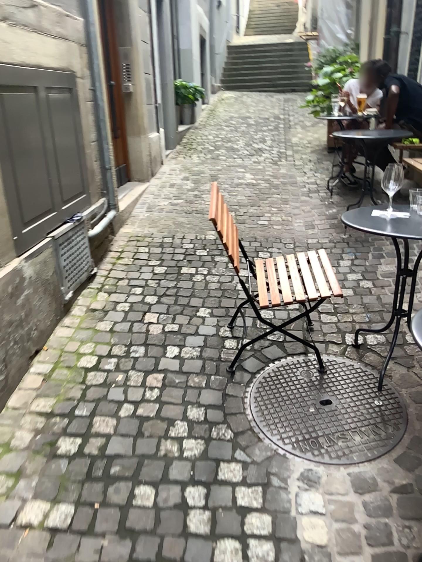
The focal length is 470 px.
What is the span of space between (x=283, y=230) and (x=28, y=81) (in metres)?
2.28

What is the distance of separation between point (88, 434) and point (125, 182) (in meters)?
3.49

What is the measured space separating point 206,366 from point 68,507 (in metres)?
0.93

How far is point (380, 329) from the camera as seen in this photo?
254 centimetres

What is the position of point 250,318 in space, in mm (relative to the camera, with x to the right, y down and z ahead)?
(232, 249, 2678)

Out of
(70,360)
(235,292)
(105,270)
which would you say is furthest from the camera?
(105,270)

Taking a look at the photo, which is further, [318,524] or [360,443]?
[360,443]

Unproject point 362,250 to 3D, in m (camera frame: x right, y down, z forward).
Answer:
(1.14, -0.18, 3.48)

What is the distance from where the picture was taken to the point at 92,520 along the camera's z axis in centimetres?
159

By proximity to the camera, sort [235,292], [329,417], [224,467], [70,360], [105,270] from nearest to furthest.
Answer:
[224,467] → [329,417] → [70,360] → [235,292] → [105,270]

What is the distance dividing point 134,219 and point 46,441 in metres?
2.53

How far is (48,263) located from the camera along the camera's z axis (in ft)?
8.24

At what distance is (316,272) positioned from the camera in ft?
7.38

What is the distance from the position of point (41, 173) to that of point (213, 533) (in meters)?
1.96

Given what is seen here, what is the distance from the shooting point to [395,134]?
4152mm

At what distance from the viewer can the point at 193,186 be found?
488 cm

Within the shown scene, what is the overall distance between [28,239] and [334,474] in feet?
5.84

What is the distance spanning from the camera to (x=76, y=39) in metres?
3.11

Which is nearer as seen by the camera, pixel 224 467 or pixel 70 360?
pixel 224 467

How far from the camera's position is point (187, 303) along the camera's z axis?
9.43ft

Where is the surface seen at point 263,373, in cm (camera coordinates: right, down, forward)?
(27, 49, 231)

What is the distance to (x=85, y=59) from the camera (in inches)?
128

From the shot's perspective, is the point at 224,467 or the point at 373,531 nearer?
the point at 373,531
